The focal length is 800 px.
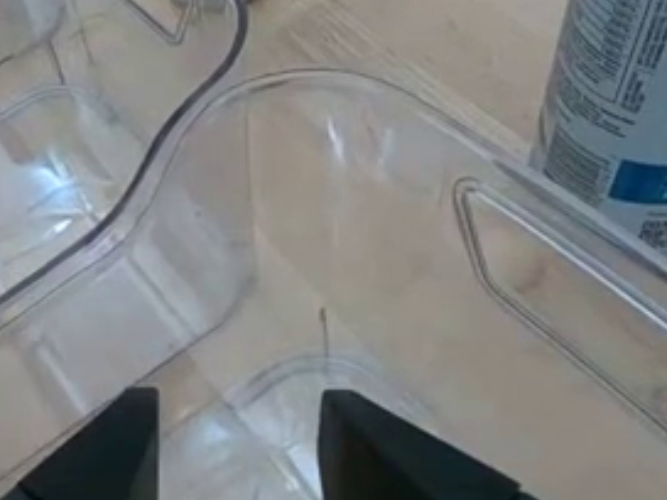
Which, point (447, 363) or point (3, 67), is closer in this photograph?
point (447, 363)

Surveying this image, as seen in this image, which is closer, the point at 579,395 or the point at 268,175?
the point at 579,395

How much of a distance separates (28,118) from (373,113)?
0.467 feet

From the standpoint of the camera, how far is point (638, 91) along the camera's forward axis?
0.213 meters

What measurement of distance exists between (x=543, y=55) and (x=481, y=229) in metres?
0.085

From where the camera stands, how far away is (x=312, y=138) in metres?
0.307

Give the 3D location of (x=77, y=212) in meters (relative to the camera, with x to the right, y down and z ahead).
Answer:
(-0.097, -0.015, 0.291)

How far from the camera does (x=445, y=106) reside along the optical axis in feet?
1.025

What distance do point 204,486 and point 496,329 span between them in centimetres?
10.2

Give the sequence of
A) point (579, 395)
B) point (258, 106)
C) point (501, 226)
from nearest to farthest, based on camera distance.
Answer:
point (579, 395) < point (501, 226) < point (258, 106)

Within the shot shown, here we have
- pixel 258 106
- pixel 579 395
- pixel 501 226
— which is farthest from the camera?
pixel 258 106

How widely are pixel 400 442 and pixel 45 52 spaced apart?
1.011ft

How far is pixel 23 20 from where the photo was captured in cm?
35.6

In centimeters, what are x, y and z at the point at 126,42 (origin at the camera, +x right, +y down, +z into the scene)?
(-9.2, -9.2, 34.3)

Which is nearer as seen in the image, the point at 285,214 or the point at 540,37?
the point at 285,214

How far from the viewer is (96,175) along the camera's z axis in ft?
0.990

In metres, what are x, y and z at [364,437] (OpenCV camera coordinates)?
(0.003, 0.021, 0.089)

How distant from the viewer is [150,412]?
0.308ft

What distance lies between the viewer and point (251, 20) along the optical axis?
346 mm

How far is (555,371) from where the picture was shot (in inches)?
9.92

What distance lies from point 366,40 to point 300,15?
0.106ft

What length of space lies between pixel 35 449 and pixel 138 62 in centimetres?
17.4

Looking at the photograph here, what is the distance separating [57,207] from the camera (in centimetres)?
29.3
